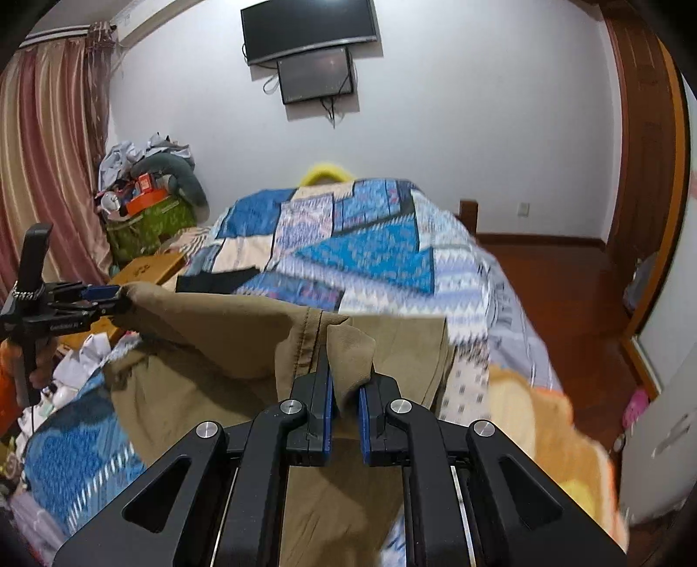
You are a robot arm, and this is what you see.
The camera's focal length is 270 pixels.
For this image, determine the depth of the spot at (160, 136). 1.4 meters
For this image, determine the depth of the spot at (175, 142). 1.4 meters
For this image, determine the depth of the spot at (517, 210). 1.4 meters
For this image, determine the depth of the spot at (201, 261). 0.7 meters
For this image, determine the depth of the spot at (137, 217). 1.3 meters
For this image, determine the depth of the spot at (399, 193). 0.7 meters
